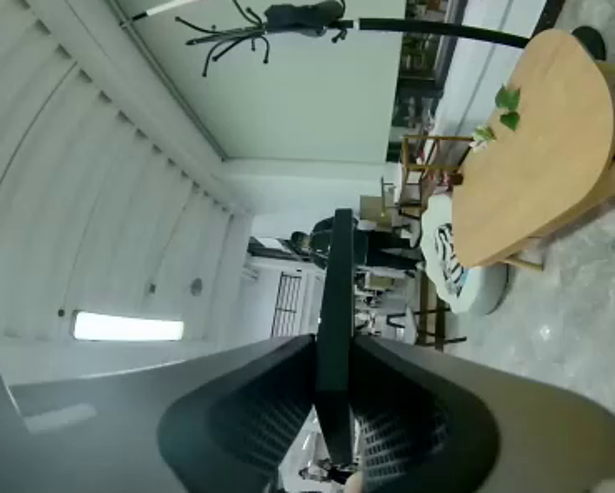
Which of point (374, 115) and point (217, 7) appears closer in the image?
point (217, 7)

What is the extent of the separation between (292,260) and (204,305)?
4809mm

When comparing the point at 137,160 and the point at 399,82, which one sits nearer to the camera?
the point at 399,82

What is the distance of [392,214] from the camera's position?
2558 millimetres

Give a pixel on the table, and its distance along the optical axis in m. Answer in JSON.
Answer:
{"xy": [550, 155], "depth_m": 0.418}

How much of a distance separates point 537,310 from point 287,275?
7.577 meters

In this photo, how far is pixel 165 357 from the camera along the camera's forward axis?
8.564 ft

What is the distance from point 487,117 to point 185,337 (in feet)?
12.214

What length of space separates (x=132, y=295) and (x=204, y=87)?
6.345 feet

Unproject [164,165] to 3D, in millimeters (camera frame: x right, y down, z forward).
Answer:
(-1467, -783, 2325)

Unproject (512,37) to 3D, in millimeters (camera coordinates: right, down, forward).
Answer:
(771, -788, 577)

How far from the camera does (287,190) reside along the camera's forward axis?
2.902 metres

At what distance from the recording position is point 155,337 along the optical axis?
6.707 feet

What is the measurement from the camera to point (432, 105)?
1633 mm

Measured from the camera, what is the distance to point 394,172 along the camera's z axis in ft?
7.697

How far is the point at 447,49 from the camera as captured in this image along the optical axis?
3.851 ft

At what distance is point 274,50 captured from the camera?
1.363 metres

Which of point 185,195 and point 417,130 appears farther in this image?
point 185,195
